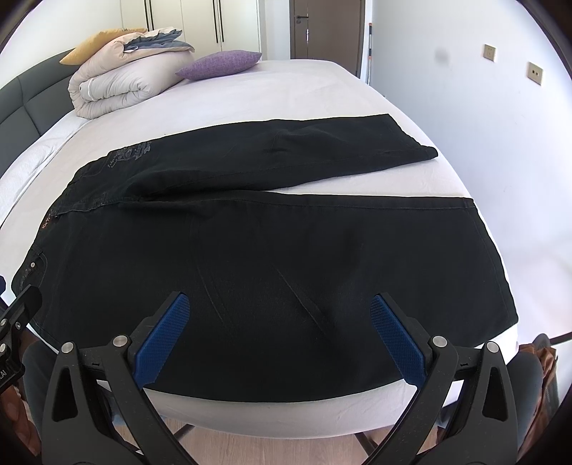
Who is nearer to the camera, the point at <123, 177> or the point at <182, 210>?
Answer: The point at <182, 210> is closer to the camera.
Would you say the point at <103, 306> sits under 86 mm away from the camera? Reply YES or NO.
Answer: NO.
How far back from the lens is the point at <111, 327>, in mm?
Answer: The camera is 161 mm from the point at <111, 327>.
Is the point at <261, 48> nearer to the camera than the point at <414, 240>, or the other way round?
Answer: the point at <414, 240>
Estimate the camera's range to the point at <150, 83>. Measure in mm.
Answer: Its depth is about 830 mm.
